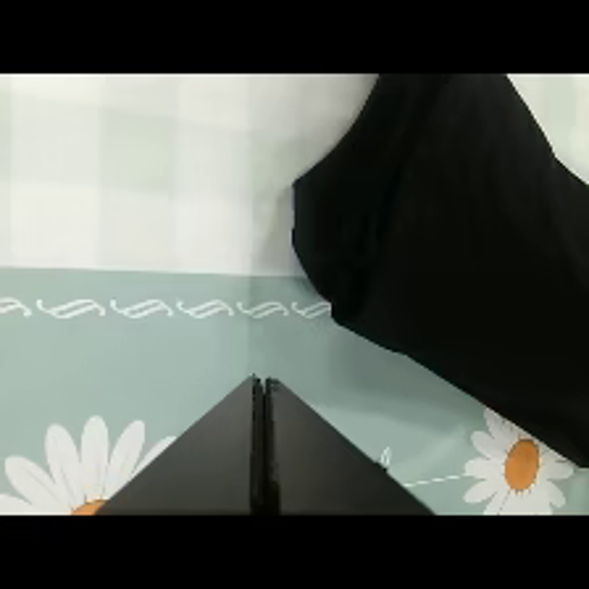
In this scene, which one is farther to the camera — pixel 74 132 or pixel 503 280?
pixel 503 280

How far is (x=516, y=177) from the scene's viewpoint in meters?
0.394

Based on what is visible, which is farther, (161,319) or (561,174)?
(561,174)

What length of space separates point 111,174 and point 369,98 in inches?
6.33

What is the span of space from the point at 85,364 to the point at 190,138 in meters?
0.124

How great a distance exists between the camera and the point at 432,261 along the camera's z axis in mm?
381

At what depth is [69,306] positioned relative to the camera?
0.968 feet

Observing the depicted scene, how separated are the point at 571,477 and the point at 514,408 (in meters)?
0.103

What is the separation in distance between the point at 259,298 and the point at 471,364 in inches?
6.04

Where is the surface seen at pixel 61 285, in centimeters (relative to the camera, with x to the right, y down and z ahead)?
(-9.9, -0.9, 29.3)

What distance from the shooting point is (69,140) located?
29.1 cm

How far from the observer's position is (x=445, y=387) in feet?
1.364

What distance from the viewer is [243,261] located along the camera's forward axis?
1.111ft

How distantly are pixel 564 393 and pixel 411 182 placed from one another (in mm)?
186

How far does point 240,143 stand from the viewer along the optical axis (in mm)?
333

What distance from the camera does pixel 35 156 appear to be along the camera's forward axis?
0.284m

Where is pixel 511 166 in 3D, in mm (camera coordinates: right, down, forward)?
(147, -86, 391)

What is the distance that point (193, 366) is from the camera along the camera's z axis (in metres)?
0.327

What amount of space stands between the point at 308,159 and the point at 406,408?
167 mm

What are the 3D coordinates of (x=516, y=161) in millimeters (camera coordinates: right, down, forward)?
(151, -89, 393)

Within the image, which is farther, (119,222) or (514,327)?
(514,327)
